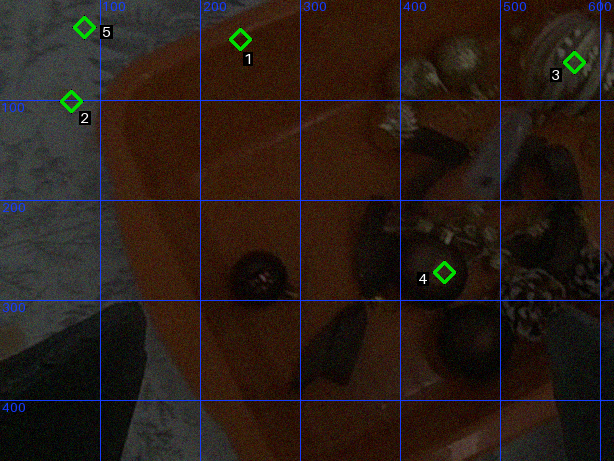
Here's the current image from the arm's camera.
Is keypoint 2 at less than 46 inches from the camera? yep
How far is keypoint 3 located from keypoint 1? roughly 8.5 inches
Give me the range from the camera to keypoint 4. roughly 16.7 inches
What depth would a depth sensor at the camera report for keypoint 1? roughly 16.3 inches
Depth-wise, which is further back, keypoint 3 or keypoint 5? keypoint 5
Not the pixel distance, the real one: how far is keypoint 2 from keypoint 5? roughly 2.6 inches
